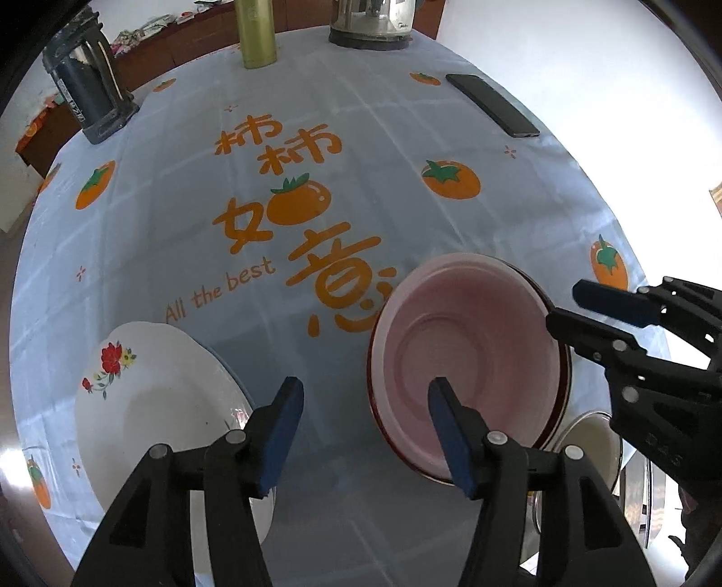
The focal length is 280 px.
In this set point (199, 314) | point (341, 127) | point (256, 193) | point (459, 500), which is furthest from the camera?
point (341, 127)

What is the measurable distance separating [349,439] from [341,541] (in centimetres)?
8.5

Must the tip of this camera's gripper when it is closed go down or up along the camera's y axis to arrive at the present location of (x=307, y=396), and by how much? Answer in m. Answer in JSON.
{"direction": "down", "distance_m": 0.024}

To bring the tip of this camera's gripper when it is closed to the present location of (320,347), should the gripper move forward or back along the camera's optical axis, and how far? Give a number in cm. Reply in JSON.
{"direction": "forward", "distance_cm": 6.0}

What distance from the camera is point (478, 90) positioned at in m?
0.30

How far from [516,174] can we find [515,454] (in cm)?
30.9

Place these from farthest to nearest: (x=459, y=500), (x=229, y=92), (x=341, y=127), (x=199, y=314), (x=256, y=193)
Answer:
1. (x=229, y=92)
2. (x=341, y=127)
3. (x=256, y=193)
4. (x=199, y=314)
5. (x=459, y=500)

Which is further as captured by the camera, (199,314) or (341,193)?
(341,193)

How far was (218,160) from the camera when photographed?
234 millimetres

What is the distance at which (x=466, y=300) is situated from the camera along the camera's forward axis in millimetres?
165

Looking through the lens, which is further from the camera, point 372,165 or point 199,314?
point 372,165

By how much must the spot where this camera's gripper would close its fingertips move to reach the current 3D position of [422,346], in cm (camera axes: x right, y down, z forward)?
(3.9, -1.2, 4.7)

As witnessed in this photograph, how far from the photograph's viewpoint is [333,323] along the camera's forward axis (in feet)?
0.64

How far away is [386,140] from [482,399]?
10.24 inches

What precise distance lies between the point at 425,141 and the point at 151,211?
304mm

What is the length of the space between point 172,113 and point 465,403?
524 millimetres

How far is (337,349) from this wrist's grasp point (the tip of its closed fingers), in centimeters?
6.4

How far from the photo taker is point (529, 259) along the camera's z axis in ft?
0.74

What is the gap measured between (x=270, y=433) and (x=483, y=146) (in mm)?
346

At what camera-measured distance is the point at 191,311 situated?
190 millimetres

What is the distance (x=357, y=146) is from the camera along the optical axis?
0.25 meters

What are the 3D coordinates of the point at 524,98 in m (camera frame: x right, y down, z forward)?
(0.351, -0.465, 0.395)

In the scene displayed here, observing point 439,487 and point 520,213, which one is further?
point 520,213

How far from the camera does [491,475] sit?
6.2 centimetres

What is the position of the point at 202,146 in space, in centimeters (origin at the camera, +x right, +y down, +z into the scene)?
(-18.8, -19.2, 24.1)

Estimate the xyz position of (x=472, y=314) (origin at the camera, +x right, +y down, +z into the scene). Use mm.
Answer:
(71, 3, 172)

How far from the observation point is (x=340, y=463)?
0.556ft
